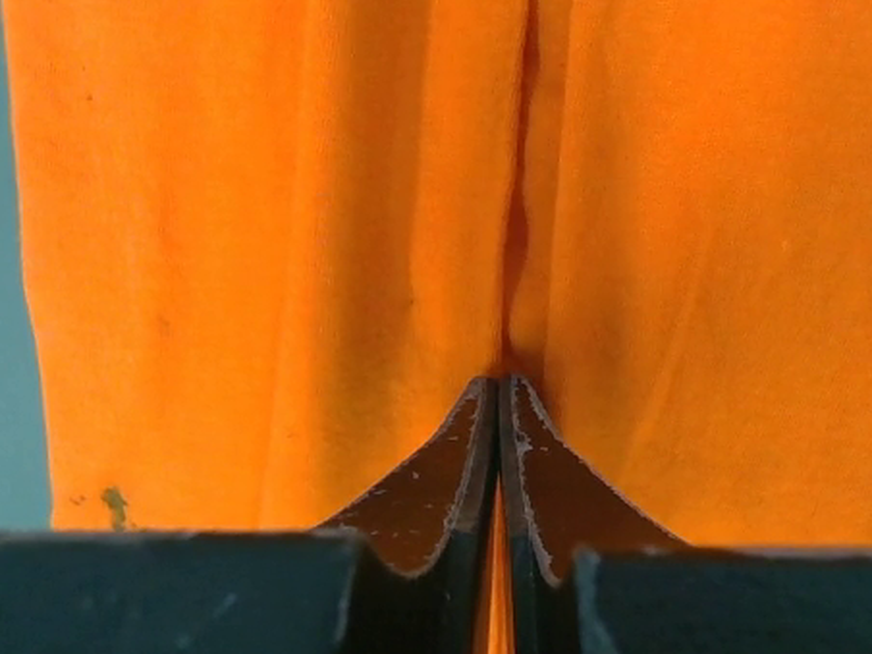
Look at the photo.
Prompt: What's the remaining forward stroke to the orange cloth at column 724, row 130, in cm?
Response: 2.3

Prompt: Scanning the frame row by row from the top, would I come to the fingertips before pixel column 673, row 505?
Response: Yep.

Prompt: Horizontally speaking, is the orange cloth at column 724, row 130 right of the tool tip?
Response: Yep.

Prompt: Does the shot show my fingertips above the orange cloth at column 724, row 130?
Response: Nope.

